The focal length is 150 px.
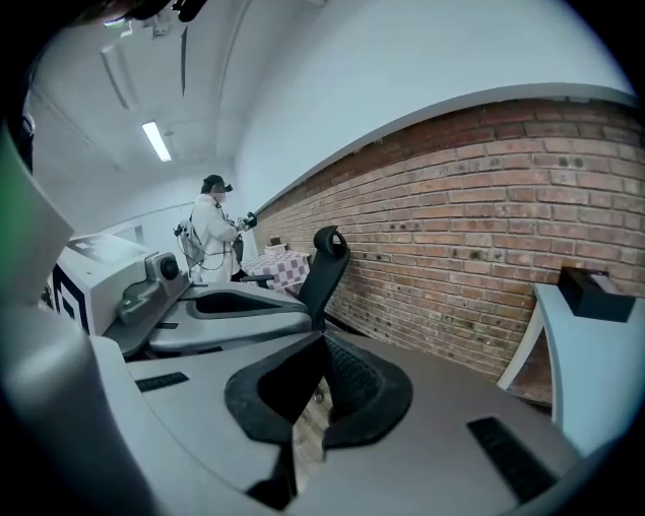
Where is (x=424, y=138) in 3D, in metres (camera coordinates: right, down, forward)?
(0.454, -0.534, 0.502)

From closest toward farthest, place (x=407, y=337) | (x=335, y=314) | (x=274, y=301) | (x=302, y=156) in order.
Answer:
(x=274, y=301), (x=407, y=337), (x=302, y=156), (x=335, y=314)

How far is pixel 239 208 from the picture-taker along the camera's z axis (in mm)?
3395

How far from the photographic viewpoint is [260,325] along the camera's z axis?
0.083 m

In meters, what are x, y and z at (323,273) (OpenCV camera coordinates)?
(0.006, 0.095, 0.915)

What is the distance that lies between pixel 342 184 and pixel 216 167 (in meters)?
3.835

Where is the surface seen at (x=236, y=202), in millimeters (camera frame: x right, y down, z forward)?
(-2128, -1361, 3355)

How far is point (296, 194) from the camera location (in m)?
1.505

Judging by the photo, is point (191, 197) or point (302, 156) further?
point (191, 197)

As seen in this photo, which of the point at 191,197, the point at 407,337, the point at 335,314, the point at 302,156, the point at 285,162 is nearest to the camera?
the point at 407,337

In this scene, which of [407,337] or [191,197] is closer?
[407,337]

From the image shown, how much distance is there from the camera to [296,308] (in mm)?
107

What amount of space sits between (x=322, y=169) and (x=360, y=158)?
1.046 feet

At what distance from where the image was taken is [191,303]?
93 millimetres

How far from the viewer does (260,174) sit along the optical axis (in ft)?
5.908

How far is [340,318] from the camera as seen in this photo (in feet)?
4.778

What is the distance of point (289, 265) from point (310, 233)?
14.65 inches

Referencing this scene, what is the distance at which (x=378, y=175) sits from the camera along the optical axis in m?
0.754

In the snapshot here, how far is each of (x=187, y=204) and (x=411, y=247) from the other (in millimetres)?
4357

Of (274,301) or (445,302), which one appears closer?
(274,301)

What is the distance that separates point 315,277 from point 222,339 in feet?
3.124

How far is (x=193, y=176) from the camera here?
2739 millimetres

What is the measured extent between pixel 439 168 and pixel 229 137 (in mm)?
3665
